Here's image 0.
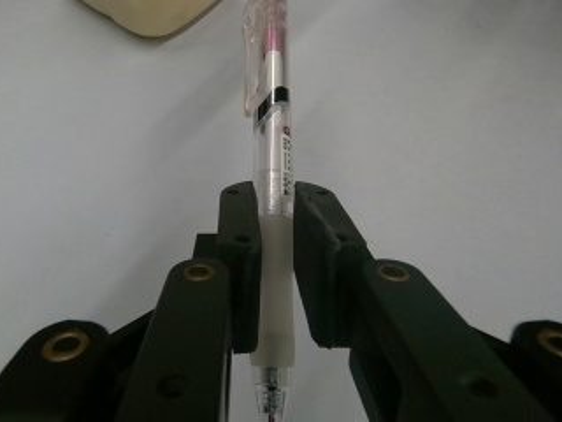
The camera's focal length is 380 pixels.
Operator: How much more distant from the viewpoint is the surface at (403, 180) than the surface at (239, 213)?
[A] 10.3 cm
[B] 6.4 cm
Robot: A
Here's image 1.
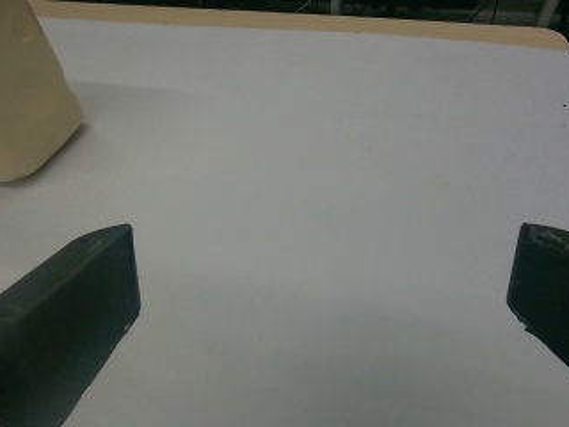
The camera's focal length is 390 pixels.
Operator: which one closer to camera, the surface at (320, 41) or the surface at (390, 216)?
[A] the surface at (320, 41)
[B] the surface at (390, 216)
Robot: B
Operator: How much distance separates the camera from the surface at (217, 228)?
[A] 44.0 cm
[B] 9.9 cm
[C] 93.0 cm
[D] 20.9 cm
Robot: D
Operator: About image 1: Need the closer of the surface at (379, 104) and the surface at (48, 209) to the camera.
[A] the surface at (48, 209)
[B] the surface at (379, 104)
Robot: A
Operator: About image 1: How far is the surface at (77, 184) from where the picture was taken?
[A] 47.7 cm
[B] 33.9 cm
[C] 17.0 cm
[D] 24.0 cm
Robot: D
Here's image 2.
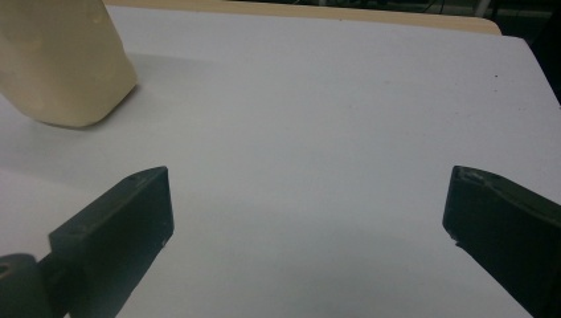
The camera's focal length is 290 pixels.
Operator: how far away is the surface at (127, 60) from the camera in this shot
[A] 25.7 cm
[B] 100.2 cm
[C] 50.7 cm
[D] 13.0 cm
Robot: A
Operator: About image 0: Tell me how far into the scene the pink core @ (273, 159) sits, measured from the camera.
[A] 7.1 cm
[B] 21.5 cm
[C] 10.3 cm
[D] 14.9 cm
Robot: C
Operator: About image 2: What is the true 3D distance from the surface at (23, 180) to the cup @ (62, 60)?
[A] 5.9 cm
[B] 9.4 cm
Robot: B
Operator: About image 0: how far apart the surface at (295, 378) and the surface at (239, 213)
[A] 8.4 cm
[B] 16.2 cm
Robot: A
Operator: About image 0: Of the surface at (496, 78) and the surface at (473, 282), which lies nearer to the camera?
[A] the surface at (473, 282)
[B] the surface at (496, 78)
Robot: A
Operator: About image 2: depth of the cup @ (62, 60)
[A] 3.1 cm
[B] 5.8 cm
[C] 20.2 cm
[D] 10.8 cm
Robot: C
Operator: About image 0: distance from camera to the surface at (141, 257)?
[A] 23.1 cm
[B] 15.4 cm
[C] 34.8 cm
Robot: B
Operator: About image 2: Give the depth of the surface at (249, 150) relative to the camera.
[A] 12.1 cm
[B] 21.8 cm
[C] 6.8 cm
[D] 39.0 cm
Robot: B
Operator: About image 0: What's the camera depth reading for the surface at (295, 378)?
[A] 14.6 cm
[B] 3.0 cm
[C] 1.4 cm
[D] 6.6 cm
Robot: A
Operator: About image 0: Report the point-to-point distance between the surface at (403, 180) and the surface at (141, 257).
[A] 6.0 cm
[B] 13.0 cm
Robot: B
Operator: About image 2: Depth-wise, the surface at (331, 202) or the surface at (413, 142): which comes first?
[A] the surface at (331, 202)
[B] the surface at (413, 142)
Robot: A
